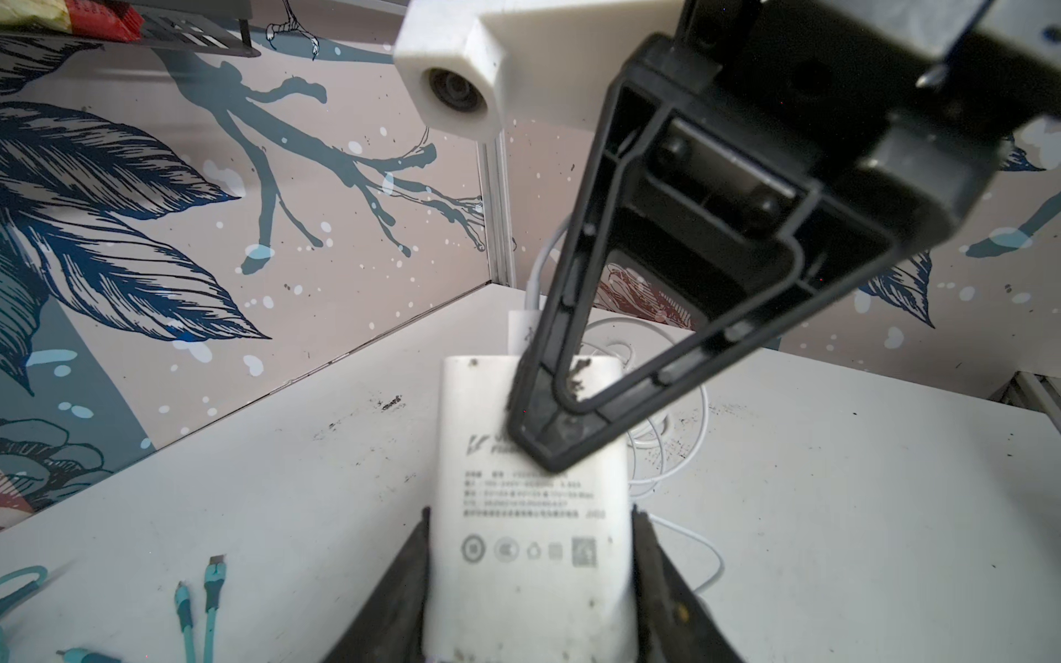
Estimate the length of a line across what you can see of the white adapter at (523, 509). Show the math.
Real span ≈ 4.3 cm
Opposite edges: (432, 509), (629, 509)
Span in the image = 629 - 432 = 197 px
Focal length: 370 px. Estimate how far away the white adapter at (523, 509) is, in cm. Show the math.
Depth = focal length * real span / span in the image = 370 * 4.3 / 197 = 8.1 cm
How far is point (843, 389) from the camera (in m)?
0.398
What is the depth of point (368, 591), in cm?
24.8
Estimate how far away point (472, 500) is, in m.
0.081
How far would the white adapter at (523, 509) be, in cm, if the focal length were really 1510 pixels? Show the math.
Depth = focal length * real span / span in the image = 1510 * 4.3 / 197 = 33.0 cm
